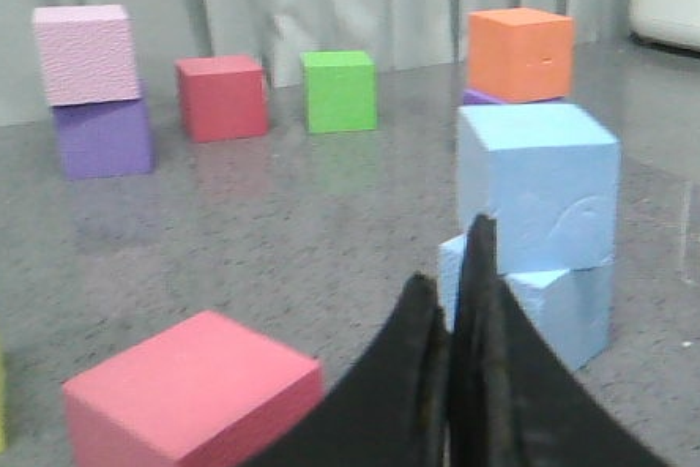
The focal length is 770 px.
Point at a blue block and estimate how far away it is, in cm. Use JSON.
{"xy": [538, 164], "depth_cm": 32.0}
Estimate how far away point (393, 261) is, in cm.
46.9
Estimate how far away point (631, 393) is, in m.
0.355
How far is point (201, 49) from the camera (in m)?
0.784
